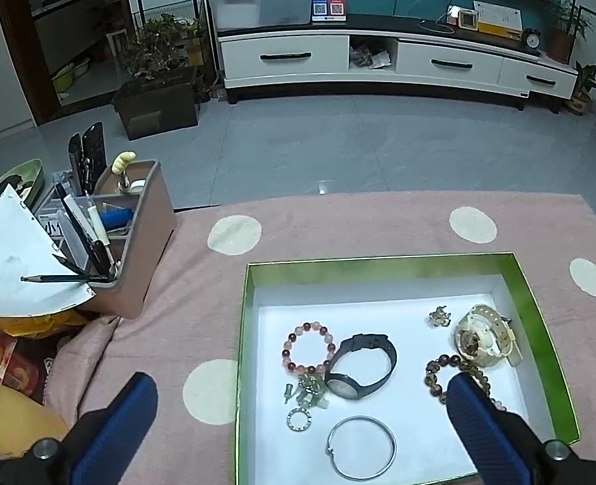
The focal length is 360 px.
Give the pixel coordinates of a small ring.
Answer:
(298, 421)

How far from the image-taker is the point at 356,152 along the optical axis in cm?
137.1

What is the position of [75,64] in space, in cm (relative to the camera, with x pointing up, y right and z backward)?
(163.0, -196.7, -244.1)

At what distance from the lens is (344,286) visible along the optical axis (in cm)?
35.2

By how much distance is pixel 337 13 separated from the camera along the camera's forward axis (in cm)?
145.8

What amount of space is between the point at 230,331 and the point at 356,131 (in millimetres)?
1299

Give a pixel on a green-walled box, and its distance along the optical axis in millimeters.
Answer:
(541, 328), 269 millimeters

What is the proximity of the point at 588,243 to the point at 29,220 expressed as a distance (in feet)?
2.55

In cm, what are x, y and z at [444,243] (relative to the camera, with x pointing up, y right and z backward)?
(0.1, 19.0, -43.6)

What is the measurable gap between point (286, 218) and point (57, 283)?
29.2 cm

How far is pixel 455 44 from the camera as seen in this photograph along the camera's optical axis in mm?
1462

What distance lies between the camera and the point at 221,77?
166.4cm

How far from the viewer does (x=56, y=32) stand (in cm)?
203.6

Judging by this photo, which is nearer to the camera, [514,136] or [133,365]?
[133,365]

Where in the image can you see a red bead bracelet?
[308,347]

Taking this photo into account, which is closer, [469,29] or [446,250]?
[446,250]

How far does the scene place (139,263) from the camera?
375 millimetres

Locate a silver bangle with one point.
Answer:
(361, 448)

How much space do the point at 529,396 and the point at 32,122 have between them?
2863mm

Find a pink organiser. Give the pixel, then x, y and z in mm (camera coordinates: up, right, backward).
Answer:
[138,229], at (17, -177, -370)

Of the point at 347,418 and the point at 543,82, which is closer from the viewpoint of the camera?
the point at 347,418

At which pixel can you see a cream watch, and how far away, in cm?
(481, 334), 33.1 cm

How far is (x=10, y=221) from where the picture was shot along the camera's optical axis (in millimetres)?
322
